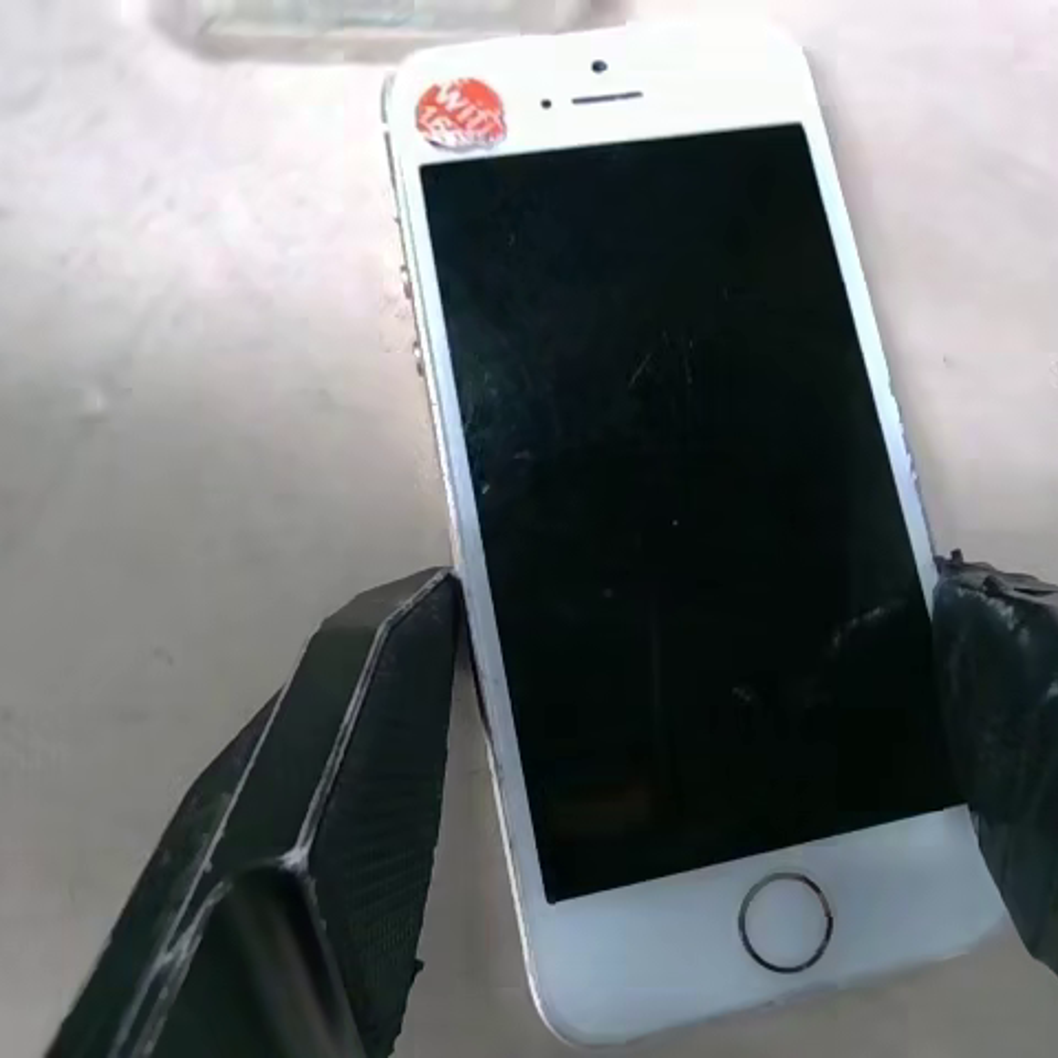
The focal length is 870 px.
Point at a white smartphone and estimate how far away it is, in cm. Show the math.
Pixel: (693, 538)
Edge pixels: (457, 560), (911, 471)
Size in the image = sqrt((911 - 457)^2 + (560 - 471)^2) = 463 px
True size ≈ 5.4 cm
Depth = focal length * true size / size in the image = 870 * 5.4 / 463 = 10.1 cm
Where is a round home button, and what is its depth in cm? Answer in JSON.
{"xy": [785, 913], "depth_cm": 9.1}
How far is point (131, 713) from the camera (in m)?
0.095
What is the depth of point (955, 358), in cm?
11.5
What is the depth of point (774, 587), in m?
0.098
